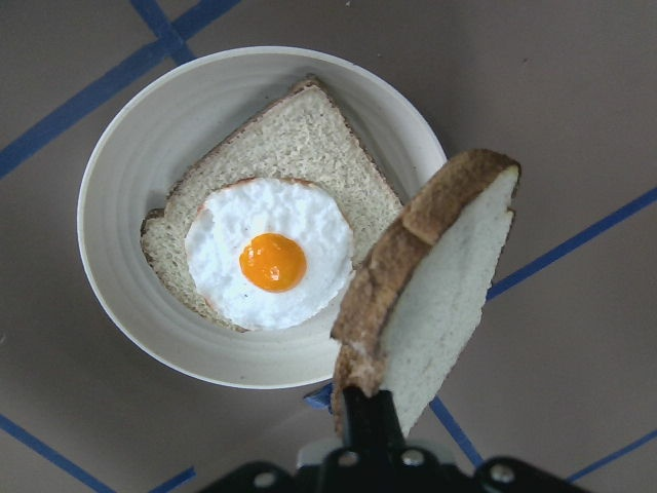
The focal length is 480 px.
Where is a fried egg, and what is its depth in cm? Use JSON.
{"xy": [270, 240], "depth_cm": 24.7}
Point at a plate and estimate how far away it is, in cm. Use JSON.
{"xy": [199, 102], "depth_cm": 22.8}
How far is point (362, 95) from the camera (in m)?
0.234
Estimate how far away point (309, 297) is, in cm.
26.8
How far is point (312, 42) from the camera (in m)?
0.237
